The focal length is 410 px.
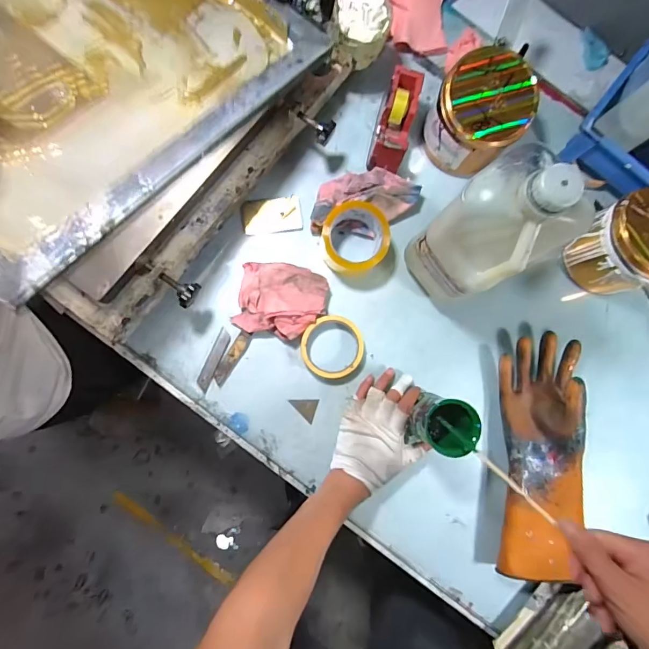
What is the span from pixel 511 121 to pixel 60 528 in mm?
1665

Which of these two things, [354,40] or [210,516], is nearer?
[354,40]

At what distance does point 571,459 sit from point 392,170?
50.5cm

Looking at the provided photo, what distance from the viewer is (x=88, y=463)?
1.350 meters

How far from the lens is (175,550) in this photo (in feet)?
4.357

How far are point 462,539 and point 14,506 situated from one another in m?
1.413

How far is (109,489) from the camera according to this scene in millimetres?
1354

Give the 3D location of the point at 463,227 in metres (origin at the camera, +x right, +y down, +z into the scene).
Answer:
(0.153, -0.107, 0.450)

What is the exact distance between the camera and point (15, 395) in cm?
58.6

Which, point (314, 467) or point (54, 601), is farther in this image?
point (54, 601)

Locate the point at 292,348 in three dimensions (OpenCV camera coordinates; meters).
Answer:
(-0.050, 0.038, 0.631)

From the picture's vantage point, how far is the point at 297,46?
1.725 feet

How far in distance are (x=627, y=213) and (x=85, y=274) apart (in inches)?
29.15

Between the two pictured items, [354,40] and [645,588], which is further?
[354,40]

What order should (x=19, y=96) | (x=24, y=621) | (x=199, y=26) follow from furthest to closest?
(x=24, y=621)
(x=199, y=26)
(x=19, y=96)

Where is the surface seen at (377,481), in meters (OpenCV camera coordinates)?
(0.075, 0.220, 0.573)

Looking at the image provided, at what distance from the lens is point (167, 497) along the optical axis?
1324 mm

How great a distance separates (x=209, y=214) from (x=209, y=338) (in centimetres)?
18.5

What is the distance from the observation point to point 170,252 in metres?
0.575

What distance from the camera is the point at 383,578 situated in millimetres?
915

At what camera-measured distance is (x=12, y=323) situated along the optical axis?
1.906 feet

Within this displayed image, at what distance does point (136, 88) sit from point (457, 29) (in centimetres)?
53.1

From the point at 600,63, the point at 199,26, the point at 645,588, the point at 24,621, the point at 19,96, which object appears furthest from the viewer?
the point at 24,621
